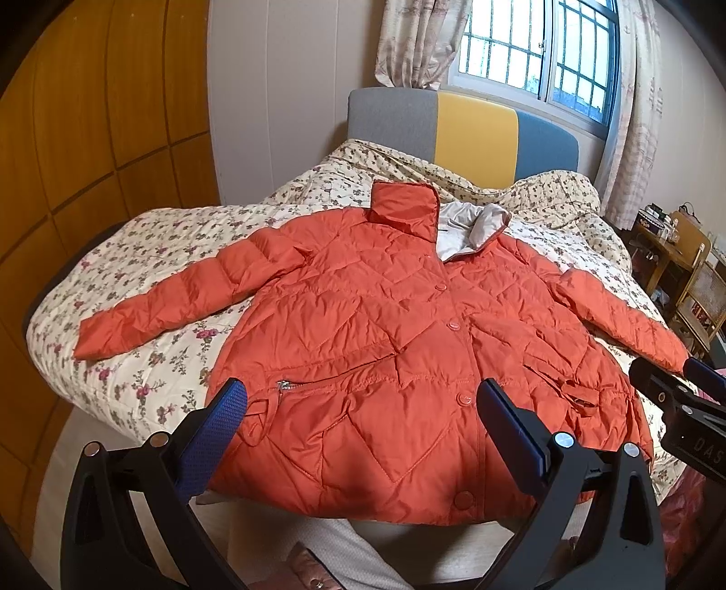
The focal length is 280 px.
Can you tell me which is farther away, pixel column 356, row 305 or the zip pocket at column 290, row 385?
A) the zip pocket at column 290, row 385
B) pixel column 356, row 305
B
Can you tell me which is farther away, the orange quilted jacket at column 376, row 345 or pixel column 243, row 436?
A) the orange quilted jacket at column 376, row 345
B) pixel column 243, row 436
A
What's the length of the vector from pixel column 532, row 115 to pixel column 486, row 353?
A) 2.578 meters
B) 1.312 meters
B
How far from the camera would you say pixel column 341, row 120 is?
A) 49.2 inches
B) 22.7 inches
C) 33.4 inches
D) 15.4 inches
A
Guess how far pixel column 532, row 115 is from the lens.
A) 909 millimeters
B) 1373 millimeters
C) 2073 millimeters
A
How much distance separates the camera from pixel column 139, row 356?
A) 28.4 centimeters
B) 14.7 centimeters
A
